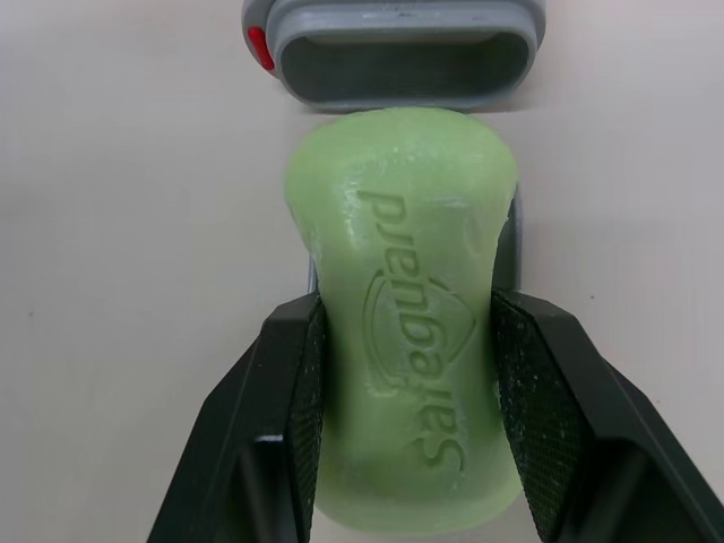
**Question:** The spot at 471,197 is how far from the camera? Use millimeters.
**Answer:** 85 mm

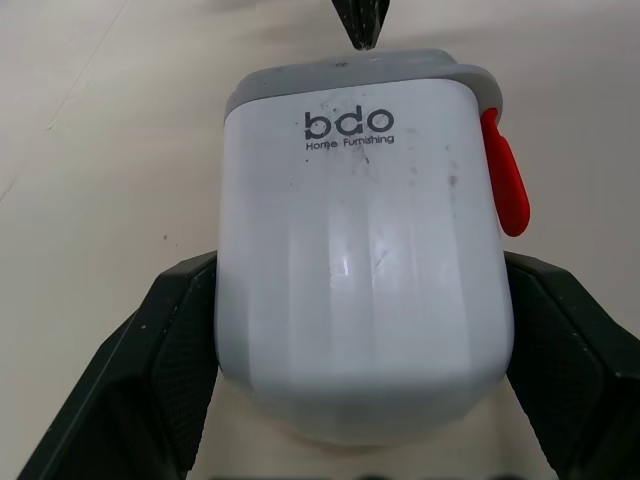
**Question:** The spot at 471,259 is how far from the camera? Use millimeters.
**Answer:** 73 mm

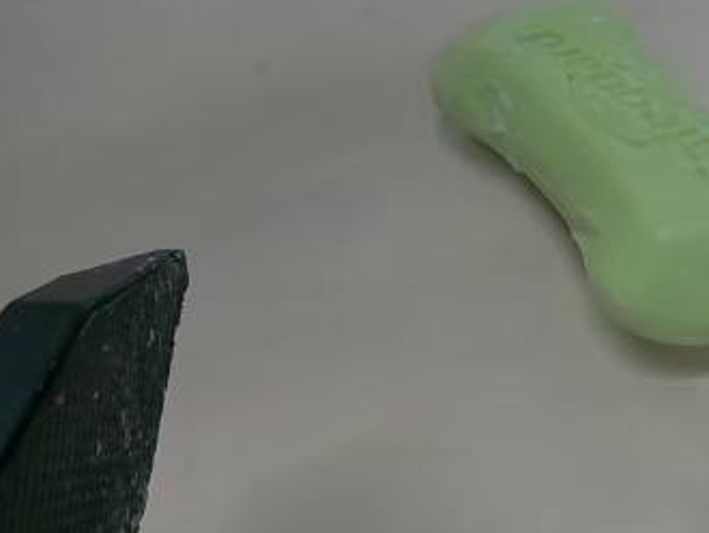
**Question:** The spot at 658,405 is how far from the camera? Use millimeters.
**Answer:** 148 mm

